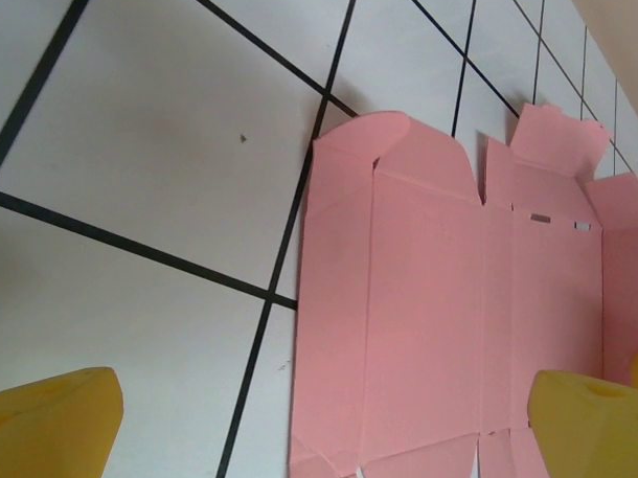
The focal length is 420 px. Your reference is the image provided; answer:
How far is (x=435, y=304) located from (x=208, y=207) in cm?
14.5

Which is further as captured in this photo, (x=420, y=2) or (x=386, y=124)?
(x=420, y=2)

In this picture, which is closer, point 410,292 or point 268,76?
point 268,76

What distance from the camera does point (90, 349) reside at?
0.13 m

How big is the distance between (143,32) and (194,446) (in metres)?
0.15

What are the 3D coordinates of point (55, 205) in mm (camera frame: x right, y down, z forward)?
(-80, -10, 124)

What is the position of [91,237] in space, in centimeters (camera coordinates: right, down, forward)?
(-7.2, 0.0, 12.9)

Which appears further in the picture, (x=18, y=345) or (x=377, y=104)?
(x=377, y=104)

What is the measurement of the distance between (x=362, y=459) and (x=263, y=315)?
0.288 feet

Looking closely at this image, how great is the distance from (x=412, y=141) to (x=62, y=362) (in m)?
0.20

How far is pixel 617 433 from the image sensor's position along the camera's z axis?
6.8 cm

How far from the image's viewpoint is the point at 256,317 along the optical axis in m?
0.16

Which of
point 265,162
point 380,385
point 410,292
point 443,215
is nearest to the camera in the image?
point 265,162

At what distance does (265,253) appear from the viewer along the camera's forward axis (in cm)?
16.9

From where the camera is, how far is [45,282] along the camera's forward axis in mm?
121

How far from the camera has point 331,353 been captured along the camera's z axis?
0.18 meters

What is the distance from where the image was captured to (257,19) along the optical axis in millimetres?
177

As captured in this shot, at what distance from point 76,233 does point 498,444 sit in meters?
0.27

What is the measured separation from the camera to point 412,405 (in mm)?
217

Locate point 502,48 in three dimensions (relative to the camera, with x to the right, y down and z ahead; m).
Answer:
(0.144, -0.149, 0.321)

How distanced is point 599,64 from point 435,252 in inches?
15.82

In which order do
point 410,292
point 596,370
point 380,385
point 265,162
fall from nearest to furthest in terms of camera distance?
point 265,162 → point 380,385 → point 410,292 → point 596,370

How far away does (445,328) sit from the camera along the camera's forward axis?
24.0 centimetres
